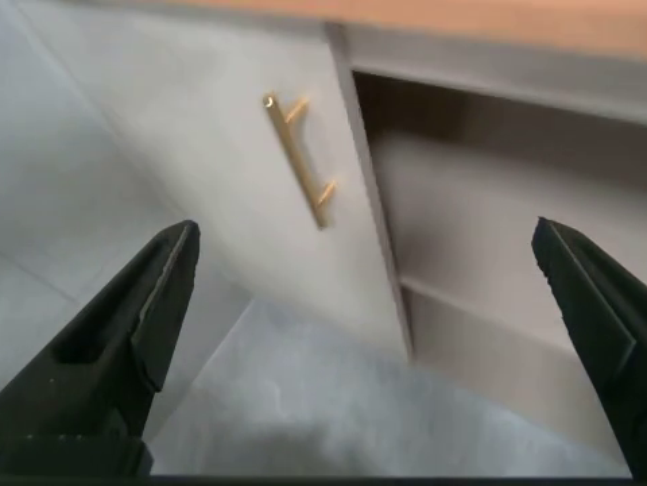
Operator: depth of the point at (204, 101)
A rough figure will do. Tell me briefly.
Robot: Roughly 45 cm.
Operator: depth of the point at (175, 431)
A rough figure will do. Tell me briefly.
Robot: Roughly 95 cm.
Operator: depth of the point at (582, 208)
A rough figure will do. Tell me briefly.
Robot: Roughly 54 cm.
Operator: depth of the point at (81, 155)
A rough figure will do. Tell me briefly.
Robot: Roughly 64 cm.
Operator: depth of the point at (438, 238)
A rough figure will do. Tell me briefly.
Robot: Roughly 58 cm.
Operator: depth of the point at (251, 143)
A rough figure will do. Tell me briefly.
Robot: Roughly 47 cm.
